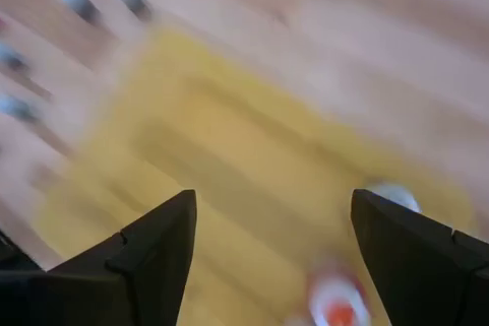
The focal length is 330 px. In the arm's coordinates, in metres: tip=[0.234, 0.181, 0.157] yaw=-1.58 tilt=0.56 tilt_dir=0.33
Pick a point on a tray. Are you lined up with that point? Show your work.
Tray: pixel (223, 165)
Where the gripper would land: (298, 201)
Gap right in the image ~ -0.065 m
Gap up in the image ~ 0.032 m
Image right, in the arm's axes = (cos(yaw), sin(yaw)) = (cos(-1.58), sin(-1.58)) = (-0.009, -1.000)
Image up, in the arm's axes = (-sin(yaw), cos(yaw)) = (1.000, -0.009)
Move = gap right * image right + gap up * image up = -0.065 * (-0.009, -1.000) + 0.032 * (1.000, -0.009) = (0.033, 0.065) m
Target = tip + move = (0.234, 0.181) + (0.033, 0.065) = (0.267, 0.246) m
Length of the move = sqrt(0.033**2 + 0.065**2) = 0.073 m
Lined up (within 0.02 m)? 0.073 >= 0.02, so no
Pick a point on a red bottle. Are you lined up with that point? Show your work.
Red bottle: pixel (335, 304)
Where the gripper would land: (298, 201)
Gap right in the image ~ 0.027 m
Gap up in the image ~ -0.078 m
Image right, in the arm's axes = (cos(yaw), sin(yaw)) = (cos(-1.58), sin(-1.58)) = (-0.009, -1.000)
Image up, in the arm's axes = (-sin(yaw), cos(yaw)) = (1.000, -0.009)
Move = gap right * image right + gap up * image up = 0.027 * (-0.009, -1.000) + (-0.078) * (1.000, -0.009) = (-0.078, -0.026) m
Target = tip + move = (0.234, 0.181) + (-0.078, -0.026) = (0.156, 0.155) m
Length of the move = sqrt((-0.078)**2 + (-0.026)**2) = 0.082 m
Lined up (within 0.02 m)? 0.082 >= 0.02, so no
